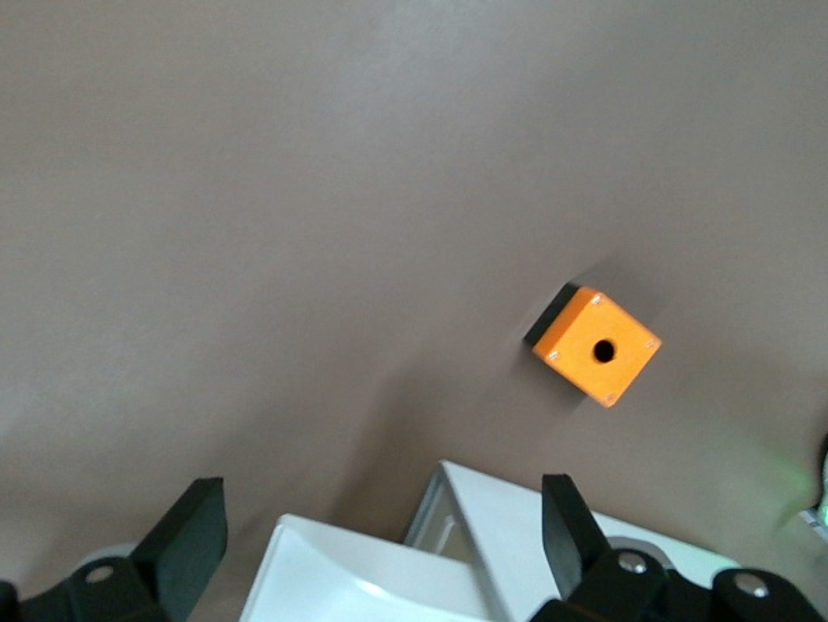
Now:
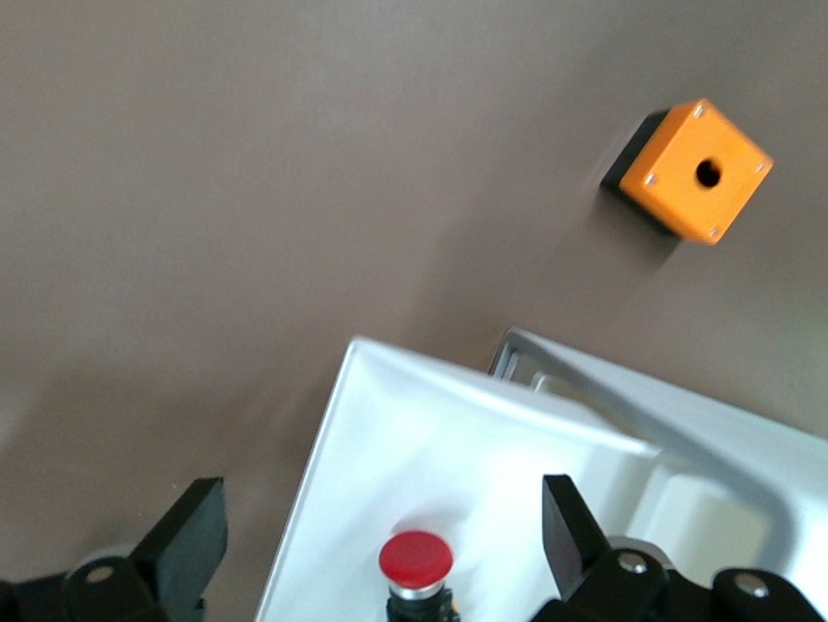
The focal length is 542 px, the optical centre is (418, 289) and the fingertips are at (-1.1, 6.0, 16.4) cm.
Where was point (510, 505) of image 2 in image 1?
out of view
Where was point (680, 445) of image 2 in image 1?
out of view
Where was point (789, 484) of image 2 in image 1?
out of view
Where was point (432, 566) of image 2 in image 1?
out of view
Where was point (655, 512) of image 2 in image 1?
out of view
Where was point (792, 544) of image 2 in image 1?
out of view
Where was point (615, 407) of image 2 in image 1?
[484, 582]
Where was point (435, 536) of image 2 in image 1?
out of view
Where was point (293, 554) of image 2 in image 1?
out of view
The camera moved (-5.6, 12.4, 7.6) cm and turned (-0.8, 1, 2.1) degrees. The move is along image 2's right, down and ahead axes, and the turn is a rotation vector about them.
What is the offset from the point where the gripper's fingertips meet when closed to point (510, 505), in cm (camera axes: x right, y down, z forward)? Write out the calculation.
Same point in image 1: out of view, so can't triangulate
Estimated depth ≈ 28.0 cm
Right of the camera = (x − centre x) × depth ÷ focal length = (510 − 418) × 28.0 ÷ 542 = 4.8 cm
Down from the camera = (y − centre y) × depth ÷ focal length = (505 − 289) × 28.0 ÷ 542 = 11.2 cm
From the fingertips = (right, down, depth) − fingertips = (4.8, 11.2, 28.0) − (-1.1, 6.0, 16.4) = (5.9, 5.2, 11.6) cm
Is that point where the fingertips would close? no
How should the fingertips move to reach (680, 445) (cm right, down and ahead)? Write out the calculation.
Same point in image 1: out of view, so can't triangulate
Estimated depth ≈ 23.3 cm
Right of the camera ≈ 11.4 cm
Down from the camera ≈ 6.8 cm
From the fingertips = (right, down, depth) − fingertips = (11.4, 6.8, 23.3) − (-1.1, 6.0, 16.4) = (12.5, 0.8, 6.9) cm
Is that point where the fingertips would close? no
